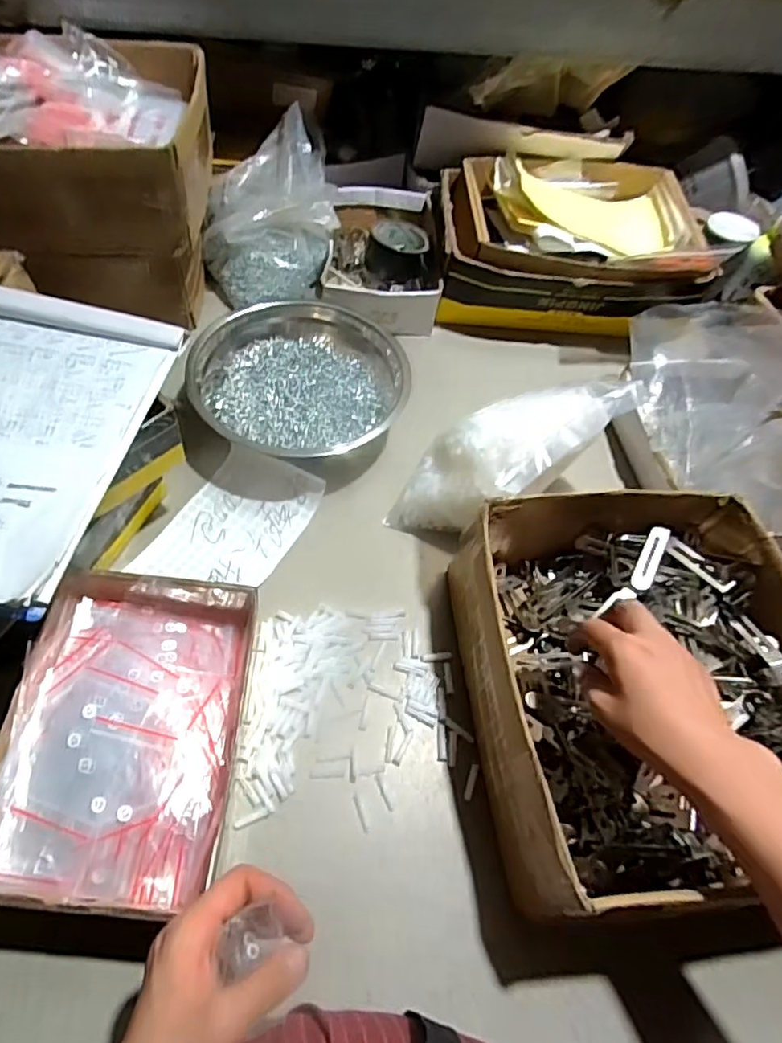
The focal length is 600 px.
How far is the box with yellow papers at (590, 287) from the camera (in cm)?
83.7
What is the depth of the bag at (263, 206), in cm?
82.2
